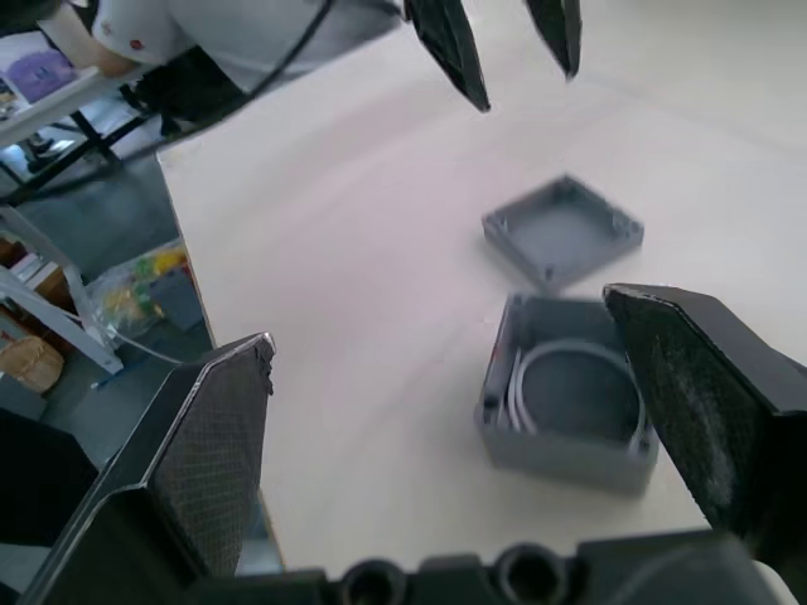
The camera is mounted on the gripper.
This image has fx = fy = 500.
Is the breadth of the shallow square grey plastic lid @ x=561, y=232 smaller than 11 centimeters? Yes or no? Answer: Yes.
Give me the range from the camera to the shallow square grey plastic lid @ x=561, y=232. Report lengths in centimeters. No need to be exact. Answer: 32 centimeters.
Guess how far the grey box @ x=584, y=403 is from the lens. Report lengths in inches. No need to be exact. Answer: 9 inches.
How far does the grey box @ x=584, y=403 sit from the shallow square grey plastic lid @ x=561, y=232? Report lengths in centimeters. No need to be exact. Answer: 13 centimeters.
